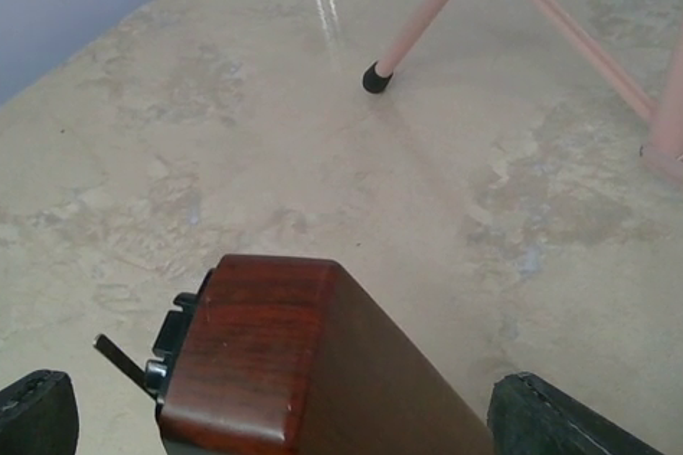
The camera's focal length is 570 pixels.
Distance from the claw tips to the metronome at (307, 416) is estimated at 8 mm.
